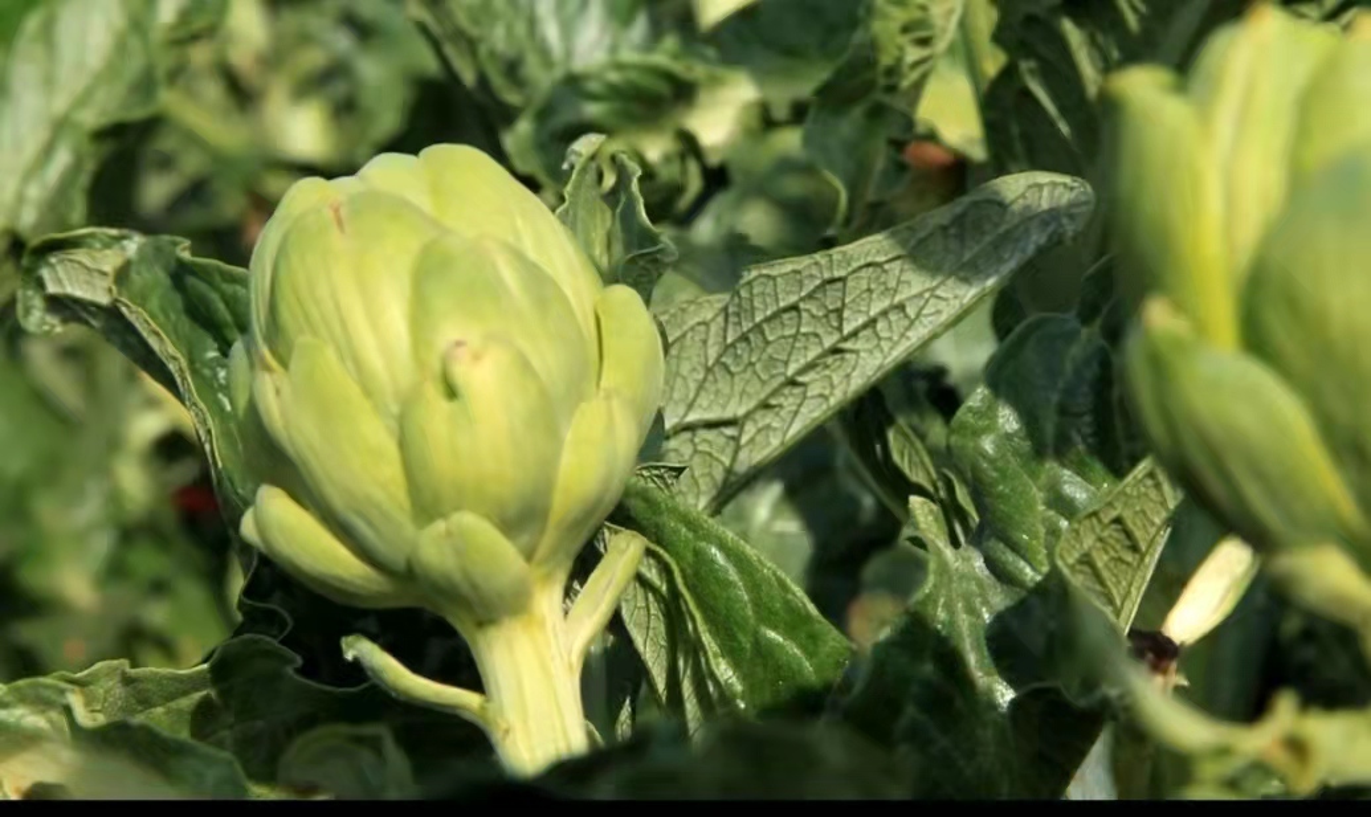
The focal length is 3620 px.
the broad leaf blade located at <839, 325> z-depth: 87.8cm
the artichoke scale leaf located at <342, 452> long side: 4.7cm
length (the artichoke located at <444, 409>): 12.5cm
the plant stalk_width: 2.0cm
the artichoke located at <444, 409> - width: 8.4cm
